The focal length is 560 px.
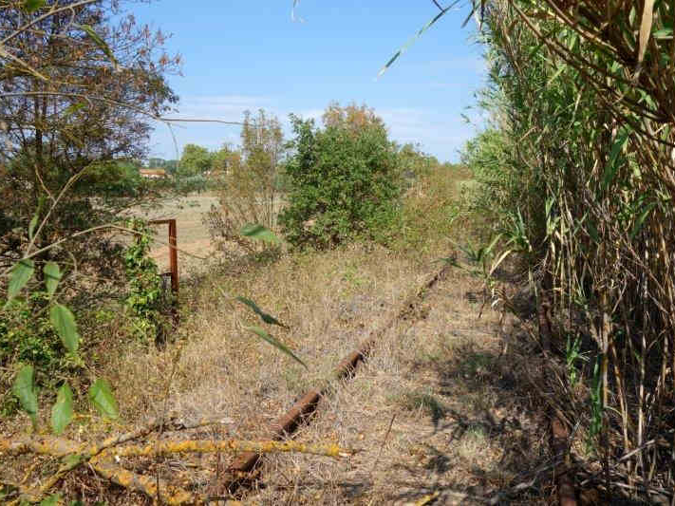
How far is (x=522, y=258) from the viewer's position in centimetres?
911

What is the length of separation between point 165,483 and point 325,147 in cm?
1133

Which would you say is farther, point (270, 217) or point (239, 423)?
point (270, 217)

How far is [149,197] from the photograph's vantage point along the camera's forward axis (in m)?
8.39

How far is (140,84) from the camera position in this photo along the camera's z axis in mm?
7351

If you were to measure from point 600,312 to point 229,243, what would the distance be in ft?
33.6

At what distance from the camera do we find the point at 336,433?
4278 mm

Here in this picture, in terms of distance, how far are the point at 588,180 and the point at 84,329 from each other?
490 centimetres

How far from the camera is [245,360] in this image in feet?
19.3

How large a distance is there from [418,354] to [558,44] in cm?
530

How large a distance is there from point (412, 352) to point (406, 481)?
8.81 ft

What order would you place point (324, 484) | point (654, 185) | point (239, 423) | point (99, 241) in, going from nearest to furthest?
point (654, 185), point (324, 484), point (239, 423), point (99, 241)

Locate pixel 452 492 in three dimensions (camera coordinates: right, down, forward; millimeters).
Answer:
(696, 1448, 3382)

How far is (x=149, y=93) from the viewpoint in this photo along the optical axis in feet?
24.9

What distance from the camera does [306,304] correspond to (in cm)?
802

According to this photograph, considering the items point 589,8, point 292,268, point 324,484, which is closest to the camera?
point 589,8

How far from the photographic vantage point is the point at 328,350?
642 cm

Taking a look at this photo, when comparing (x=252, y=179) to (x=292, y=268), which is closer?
(x=292, y=268)

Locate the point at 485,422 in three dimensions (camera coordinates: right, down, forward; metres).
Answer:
(1.18, 1.35, 4.45)

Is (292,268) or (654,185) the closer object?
(654,185)

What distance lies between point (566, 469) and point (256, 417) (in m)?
2.35

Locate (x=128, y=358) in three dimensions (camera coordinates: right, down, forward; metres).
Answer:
(-2.07, 1.04, 5.59)

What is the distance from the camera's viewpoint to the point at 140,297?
7.17 metres
